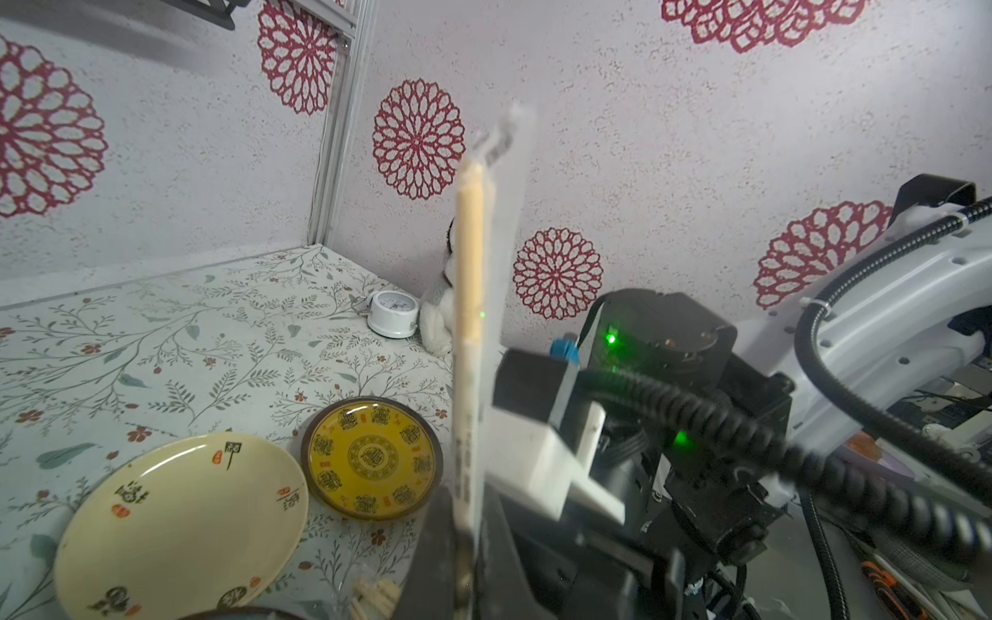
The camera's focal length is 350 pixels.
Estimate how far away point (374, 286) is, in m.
0.72
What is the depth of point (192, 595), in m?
0.24
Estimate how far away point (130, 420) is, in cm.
32.6
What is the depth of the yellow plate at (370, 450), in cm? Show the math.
Real size ~ 13.6 cm
Edges: (336, 509), (405, 406)
Size in pixels = sqrt((405 - 336)**2 + (509 - 406)**2) = 124 px
Depth = focal length * real size / size in pixels = 350 * 13.6 / 124 = 38.4 cm
